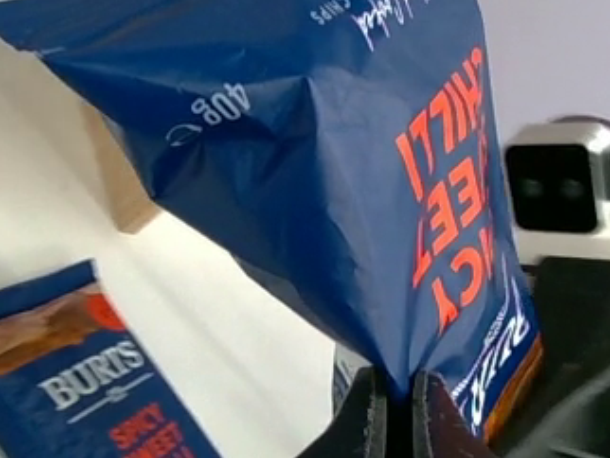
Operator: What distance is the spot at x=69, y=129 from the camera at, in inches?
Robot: Around 23.9 inches.
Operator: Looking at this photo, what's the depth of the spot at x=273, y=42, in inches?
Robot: About 4.7 inches.
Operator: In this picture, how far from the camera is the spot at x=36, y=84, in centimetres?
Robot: Estimated at 61.1 centimetres.
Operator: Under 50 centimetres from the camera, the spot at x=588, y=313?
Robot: yes
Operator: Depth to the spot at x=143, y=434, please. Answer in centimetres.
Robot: It's about 44.2 centimetres away.
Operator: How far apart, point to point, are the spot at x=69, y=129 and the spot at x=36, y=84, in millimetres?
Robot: Looks like 42 millimetres.
